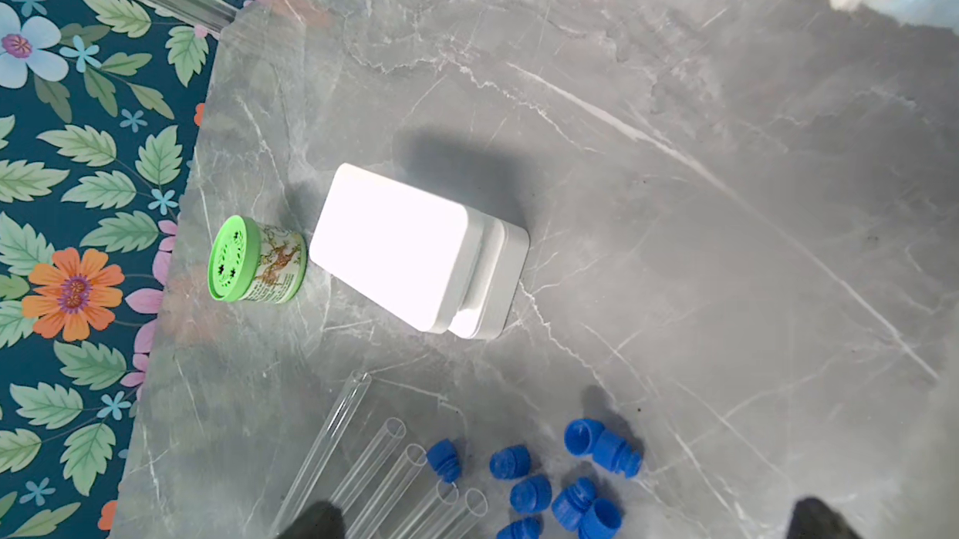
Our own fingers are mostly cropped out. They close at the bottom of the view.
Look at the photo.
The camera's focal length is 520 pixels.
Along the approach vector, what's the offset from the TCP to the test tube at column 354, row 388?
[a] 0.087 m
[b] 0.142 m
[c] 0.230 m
c

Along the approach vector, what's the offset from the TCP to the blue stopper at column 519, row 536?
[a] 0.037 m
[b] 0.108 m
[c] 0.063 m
b

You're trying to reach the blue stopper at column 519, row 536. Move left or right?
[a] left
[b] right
a

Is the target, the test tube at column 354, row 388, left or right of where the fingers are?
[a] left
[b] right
a

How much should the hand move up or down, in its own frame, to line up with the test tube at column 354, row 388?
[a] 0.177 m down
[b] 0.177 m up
a

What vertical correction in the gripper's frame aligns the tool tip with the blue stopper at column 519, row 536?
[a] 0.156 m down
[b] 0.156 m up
a

